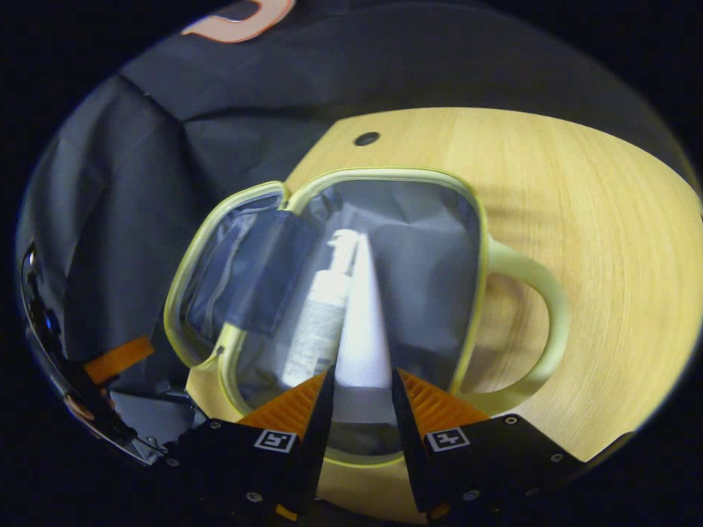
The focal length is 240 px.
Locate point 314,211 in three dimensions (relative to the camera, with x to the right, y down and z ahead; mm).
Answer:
(-45, -71, 277)

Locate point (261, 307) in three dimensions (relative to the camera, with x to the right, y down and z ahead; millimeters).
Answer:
(-91, 50, 221)

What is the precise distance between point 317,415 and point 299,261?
0.206m

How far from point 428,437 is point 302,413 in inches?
2.14

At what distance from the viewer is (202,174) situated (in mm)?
537

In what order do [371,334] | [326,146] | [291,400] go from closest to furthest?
[291,400]
[371,334]
[326,146]

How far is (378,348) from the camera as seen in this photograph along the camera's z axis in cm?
13.5

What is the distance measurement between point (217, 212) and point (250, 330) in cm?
26.9

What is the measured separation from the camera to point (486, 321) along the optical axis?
0.182 meters

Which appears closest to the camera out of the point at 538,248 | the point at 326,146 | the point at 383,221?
the point at 538,248

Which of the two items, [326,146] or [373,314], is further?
[326,146]

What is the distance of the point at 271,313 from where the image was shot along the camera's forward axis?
9.04 inches

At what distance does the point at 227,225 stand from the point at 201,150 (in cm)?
36.4

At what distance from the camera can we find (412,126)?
0.352 metres

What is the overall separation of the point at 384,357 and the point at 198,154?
70.4 cm

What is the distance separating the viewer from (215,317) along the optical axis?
0.276 metres

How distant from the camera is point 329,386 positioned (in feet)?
0.370

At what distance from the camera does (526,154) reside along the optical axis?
0.228 metres

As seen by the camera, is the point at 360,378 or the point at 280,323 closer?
the point at 360,378

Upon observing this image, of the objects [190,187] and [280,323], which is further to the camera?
[190,187]

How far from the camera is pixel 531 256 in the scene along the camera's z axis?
18.5 centimetres

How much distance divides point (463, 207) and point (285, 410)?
8.56 inches

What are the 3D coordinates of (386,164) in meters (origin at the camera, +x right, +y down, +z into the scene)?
(0.054, -0.177, 0.335)
